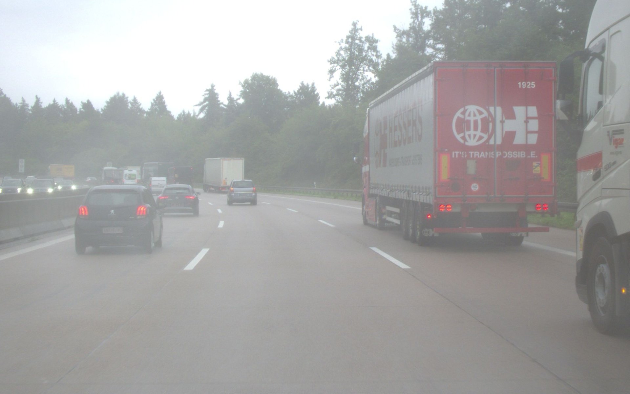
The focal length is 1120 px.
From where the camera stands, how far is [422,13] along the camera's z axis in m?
22.2

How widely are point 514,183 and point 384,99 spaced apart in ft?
10.1

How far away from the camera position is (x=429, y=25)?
22.3m

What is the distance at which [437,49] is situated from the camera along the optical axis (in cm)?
2231

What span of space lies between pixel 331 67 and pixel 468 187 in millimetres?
3624

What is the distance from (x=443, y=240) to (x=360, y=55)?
13.1ft

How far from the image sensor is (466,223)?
2469 centimetres

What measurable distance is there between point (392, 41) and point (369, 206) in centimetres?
327

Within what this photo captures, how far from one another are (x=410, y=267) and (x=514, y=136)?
4.21m

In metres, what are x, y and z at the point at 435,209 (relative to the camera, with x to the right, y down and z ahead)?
(2.45, 0.33, 22.49)

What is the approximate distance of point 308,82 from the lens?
2239 centimetres

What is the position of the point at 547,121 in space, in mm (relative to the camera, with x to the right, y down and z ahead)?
(4638, -1400, 22262)

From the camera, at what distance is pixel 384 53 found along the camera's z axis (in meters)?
22.3

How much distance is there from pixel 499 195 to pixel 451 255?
1.53 metres

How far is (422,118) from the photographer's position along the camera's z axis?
22.4 meters

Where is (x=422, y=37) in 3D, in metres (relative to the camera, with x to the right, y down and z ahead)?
(2.17, -3.05, 22.23)

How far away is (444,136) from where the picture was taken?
73.6ft

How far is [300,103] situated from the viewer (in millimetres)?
22413
